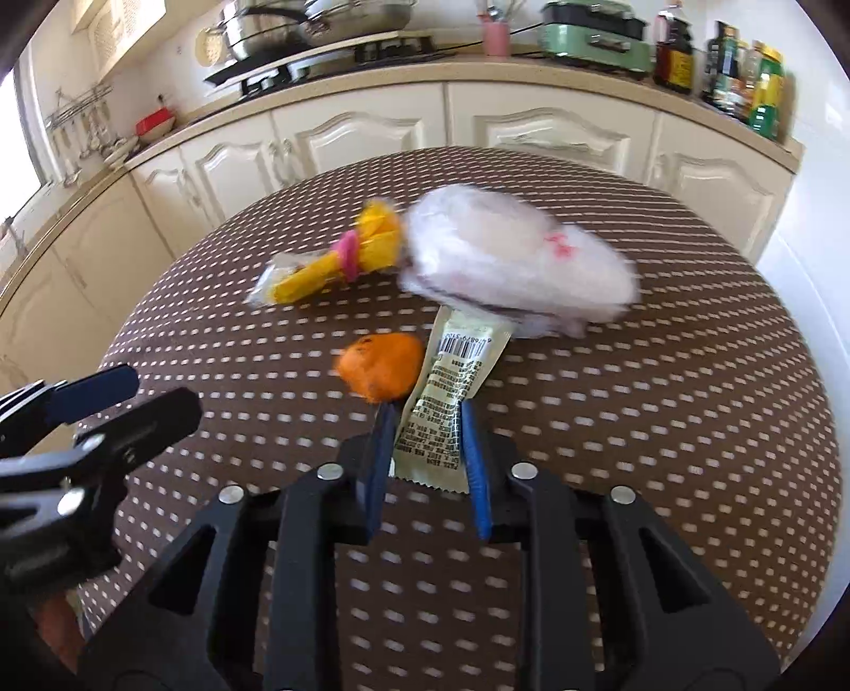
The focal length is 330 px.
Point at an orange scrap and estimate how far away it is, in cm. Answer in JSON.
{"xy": [380, 369], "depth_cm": 13.3}
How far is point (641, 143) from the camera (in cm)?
44.7
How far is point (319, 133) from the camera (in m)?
0.604
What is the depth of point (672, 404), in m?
0.115
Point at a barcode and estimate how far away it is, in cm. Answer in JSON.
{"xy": [463, 345], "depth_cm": 13.7}
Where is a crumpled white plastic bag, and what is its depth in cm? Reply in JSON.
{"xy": [521, 265], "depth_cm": 12.6}
